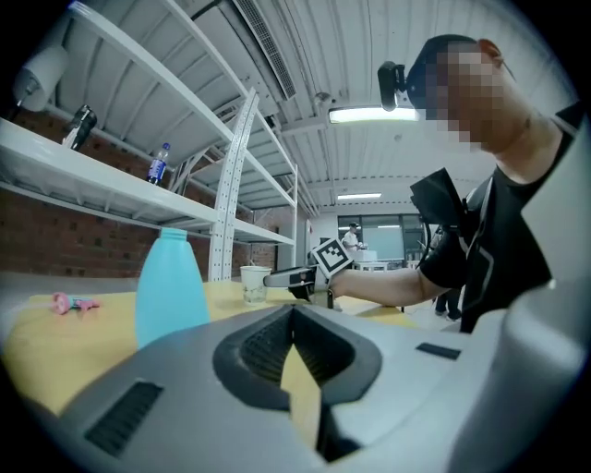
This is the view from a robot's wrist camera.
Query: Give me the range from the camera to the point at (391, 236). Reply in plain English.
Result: The camera is 4.62 meters from the point at (391, 236).
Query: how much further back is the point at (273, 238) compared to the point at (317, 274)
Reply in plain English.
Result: About 0.76 meters further away.
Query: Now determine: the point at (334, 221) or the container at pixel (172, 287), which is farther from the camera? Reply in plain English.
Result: The point at (334, 221), it's more distant.
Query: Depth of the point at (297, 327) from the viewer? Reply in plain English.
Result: Somewhere near 0.10 meters.
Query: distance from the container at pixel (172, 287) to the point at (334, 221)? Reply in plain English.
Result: Close to 5.43 meters.
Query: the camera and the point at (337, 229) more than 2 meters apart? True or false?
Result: True
